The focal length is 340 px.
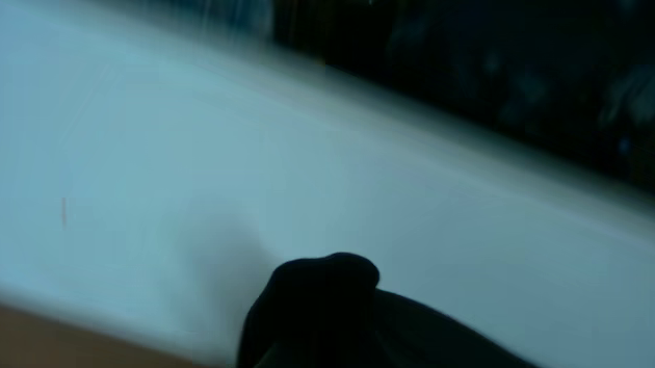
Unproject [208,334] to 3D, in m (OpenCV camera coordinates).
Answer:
(-0.146, 0.185, 0.413)

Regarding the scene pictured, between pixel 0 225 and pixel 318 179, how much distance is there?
35.5 cm

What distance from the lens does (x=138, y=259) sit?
14.67 inches

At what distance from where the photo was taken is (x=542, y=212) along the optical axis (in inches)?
14.13

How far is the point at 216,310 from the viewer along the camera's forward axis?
39.4 cm

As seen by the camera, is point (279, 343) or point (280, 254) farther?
point (280, 254)

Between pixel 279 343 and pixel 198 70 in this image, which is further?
pixel 198 70

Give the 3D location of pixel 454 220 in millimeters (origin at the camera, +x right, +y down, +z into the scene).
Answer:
(137, 40, 364)

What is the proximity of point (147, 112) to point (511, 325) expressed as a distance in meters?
0.458

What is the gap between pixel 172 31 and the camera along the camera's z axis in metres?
0.328

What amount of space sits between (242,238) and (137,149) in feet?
0.467

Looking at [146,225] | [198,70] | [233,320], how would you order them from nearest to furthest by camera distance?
[198,70], [146,225], [233,320]

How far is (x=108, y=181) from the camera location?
353 mm

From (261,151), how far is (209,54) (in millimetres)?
107

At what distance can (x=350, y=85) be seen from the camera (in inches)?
13.74

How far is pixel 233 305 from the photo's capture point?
389 mm

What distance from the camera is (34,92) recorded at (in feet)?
1.101

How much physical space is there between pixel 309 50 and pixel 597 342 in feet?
1.517

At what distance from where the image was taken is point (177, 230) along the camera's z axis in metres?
0.363

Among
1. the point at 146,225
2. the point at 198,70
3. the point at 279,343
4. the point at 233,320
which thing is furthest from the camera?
the point at 233,320

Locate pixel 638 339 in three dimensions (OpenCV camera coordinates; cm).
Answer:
(36.2, 18.1, 38.7)

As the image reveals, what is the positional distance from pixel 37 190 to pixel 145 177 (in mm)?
119

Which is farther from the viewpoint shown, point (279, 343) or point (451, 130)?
point (451, 130)
